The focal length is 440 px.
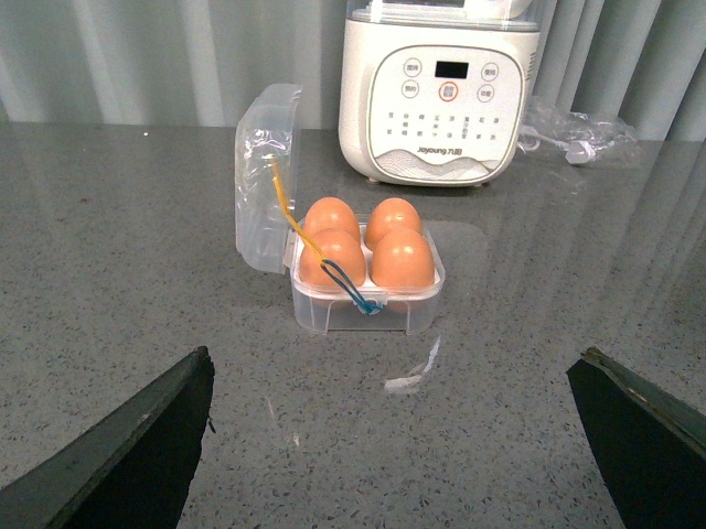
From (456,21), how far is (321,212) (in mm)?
253

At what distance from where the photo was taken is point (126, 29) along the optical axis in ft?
2.071

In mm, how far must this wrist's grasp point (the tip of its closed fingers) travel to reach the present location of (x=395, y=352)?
180

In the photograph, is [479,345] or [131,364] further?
[479,345]

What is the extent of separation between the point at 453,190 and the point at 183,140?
398mm

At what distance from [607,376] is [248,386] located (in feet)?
0.656

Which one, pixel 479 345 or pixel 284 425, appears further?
pixel 479 345

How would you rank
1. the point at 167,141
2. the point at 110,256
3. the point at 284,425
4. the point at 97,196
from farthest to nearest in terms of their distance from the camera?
the point at 167,141 → the point at 97,196 → the point at 110,256 → the point at 284,425

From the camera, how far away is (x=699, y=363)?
0.283 meters

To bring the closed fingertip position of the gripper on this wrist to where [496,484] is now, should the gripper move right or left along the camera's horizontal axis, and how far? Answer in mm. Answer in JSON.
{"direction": "right", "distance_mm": 59}

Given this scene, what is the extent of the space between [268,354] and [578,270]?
0.892 feet

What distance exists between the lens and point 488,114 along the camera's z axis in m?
0.436

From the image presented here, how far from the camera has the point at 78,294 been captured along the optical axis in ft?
1.031

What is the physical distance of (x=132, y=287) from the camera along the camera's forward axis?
1.066 ft

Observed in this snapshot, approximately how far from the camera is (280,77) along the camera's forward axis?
679 millimetres

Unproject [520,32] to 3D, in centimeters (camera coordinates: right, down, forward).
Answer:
(15.9, -22.6, 41.3)

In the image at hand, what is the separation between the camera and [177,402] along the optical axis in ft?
0.269

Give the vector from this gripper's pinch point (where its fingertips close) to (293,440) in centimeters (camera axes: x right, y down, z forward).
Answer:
(-3.8, 6.4, 11.9)

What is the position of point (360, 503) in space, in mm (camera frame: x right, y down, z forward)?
(3, 103, 195)

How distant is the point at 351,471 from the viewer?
208mm

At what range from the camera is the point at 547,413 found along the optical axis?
242 mm

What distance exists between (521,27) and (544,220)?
19.1 cm

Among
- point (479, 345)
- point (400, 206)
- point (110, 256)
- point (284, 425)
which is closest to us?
point (284, 425)

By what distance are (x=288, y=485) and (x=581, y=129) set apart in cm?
62.1

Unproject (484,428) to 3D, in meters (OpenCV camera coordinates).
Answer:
(0.070, 0.083, 0.232)

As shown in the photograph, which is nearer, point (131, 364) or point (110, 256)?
point (131, 364)

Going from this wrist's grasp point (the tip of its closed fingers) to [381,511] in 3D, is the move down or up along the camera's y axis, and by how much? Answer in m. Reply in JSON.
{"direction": "down", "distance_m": 0.085}
